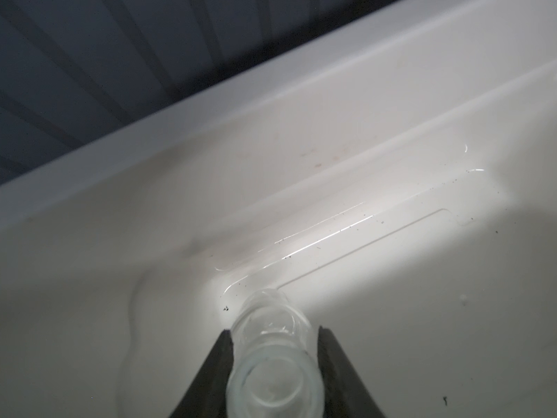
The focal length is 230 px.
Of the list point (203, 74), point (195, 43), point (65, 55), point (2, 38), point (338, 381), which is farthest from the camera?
point (203, 74)

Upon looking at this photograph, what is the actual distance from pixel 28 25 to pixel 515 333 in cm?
41.0

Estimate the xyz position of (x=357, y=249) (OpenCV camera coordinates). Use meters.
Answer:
(0.071, 0.035, 0.214)

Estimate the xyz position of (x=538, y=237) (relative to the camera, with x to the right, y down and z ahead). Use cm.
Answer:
(22.2, 2.3, 20.4)

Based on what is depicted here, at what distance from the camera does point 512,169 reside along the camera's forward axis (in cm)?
22.0

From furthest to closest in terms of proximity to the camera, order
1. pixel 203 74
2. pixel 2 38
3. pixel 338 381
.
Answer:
pixel 203 74 > pixel 2 38 > pixel 338 381

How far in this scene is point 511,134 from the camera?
21.9cm

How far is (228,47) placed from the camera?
0.230 m

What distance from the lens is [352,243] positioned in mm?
216

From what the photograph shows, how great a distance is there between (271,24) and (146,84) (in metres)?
0.133

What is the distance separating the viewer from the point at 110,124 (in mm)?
237

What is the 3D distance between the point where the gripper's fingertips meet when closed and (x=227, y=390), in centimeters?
2.2

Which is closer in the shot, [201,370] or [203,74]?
[201,370]

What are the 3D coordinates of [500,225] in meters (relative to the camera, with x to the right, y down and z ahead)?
(0.195, 0.013, 0.209)

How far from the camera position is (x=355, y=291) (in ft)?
0.674

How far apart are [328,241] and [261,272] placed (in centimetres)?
6.8

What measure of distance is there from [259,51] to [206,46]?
5.9cm

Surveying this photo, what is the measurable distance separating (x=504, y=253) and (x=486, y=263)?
0.69 inches

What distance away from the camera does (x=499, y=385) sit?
0.182 meters

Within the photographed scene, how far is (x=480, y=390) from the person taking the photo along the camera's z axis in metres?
0.183

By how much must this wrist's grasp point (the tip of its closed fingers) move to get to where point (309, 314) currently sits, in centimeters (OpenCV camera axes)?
(2.9, 3.4, 10.9)

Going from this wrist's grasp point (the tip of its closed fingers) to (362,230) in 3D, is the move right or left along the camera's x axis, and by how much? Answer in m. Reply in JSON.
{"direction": "right", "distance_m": 0.080}

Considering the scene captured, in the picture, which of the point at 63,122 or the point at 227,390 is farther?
the point at 63,122

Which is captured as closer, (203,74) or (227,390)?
(227,390)

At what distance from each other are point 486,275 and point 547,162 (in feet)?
0.388

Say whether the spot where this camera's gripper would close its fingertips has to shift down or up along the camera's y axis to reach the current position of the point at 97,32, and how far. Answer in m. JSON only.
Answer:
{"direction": "up", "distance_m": 0.174}

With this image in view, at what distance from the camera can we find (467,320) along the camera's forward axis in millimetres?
193
